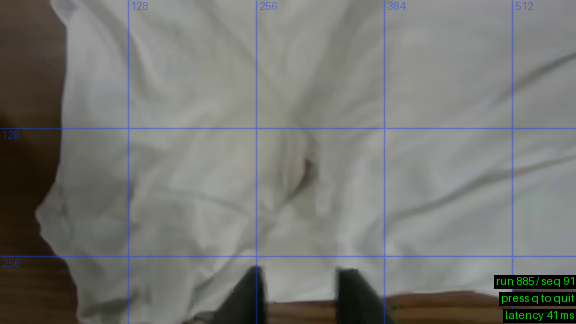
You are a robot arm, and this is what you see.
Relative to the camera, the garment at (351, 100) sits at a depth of 208 millimeters.
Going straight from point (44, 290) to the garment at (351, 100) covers 255 millimeters.
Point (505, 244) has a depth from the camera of 202 millimeters.
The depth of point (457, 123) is 188 millimeters.
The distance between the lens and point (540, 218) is 194 millimeters.
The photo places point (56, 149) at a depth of 292 millimeters.
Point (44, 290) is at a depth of 299 millimeters.
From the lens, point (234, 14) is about 253 millimeters away.
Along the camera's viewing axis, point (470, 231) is 201 millimeters out.
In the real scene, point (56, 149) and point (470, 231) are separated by 273 millimeters, point to point.
